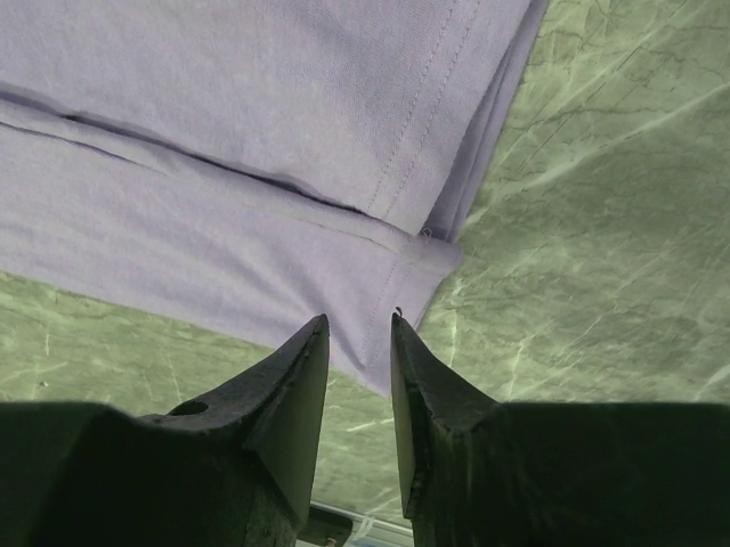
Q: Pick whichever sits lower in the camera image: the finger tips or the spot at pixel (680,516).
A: the spot at pixel (680,516)
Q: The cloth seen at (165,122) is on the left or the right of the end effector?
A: left
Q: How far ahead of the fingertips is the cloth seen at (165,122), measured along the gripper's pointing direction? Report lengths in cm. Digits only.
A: 7.3
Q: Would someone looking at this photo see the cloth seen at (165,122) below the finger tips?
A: no
